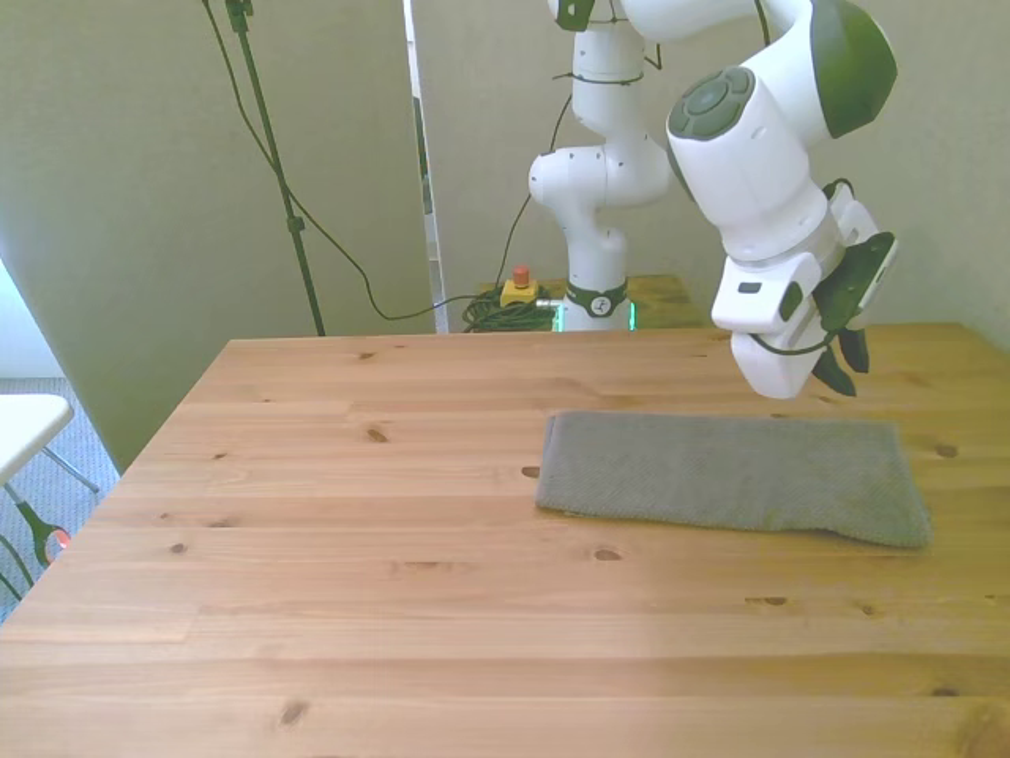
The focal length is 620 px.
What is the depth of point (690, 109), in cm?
47.1
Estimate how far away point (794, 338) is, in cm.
54.7
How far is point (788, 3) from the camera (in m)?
0.541
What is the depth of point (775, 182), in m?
0.465
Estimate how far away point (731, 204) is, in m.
0.481
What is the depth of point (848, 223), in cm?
56.3
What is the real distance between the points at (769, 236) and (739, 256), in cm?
3.4
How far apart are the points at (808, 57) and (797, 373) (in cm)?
25.6
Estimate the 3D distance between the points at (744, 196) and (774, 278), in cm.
7.9
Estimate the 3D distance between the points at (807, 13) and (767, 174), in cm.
17.2
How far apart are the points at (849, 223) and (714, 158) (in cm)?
19.1
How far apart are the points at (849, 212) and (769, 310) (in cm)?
14.6
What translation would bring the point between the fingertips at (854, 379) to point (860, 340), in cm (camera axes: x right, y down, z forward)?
-0.8, -3.9, -2.6
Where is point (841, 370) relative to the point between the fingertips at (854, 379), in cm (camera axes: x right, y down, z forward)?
-3.3, -0.9, -3.7
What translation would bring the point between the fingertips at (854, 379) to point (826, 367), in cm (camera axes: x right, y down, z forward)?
-4.7, -1.2, -3.5
